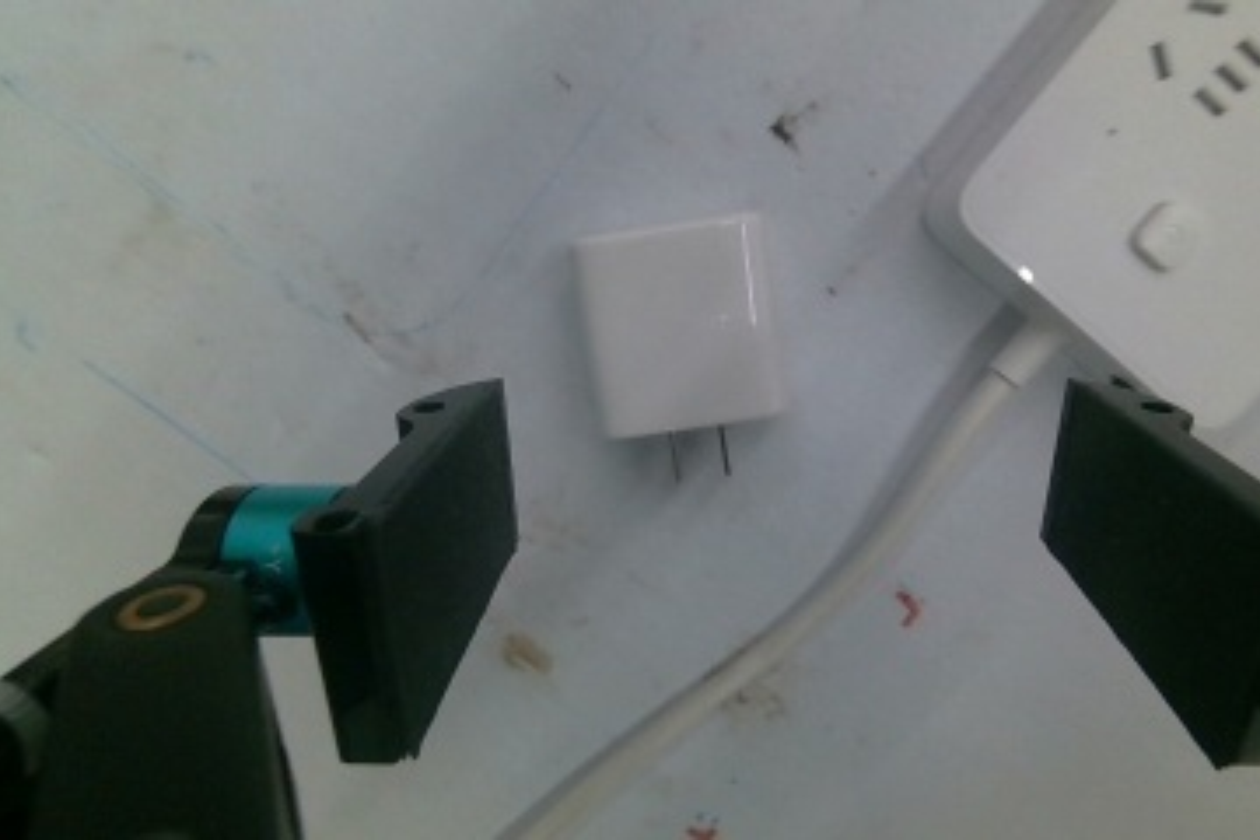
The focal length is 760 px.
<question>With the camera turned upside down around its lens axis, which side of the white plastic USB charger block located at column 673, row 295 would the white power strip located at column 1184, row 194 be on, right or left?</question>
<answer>left</answer>
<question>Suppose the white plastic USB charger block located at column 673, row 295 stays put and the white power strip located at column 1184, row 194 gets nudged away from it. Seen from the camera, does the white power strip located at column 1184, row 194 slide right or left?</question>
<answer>right</answer>
